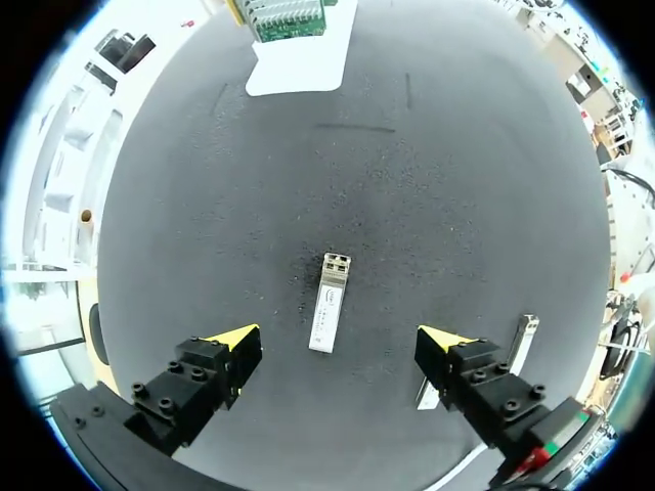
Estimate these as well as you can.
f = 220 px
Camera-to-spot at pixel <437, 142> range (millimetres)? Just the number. 125
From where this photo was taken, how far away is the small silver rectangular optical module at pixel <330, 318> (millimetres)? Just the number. 117
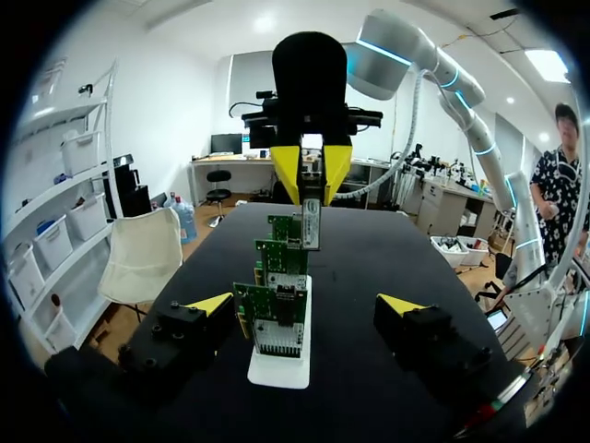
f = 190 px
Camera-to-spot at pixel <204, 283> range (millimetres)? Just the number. 344
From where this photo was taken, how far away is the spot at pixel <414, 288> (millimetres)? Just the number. 357
